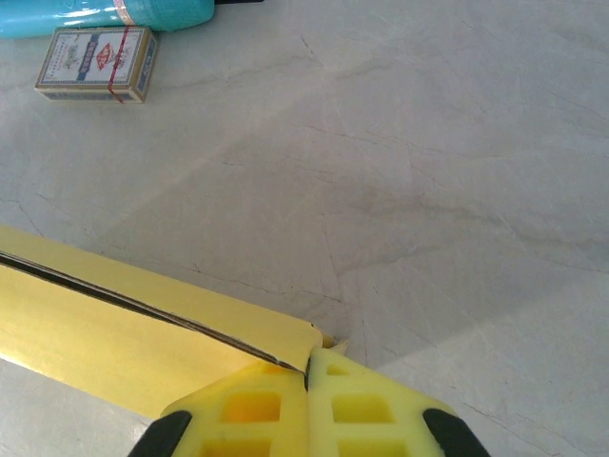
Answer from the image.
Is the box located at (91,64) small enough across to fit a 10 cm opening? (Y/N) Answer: Y
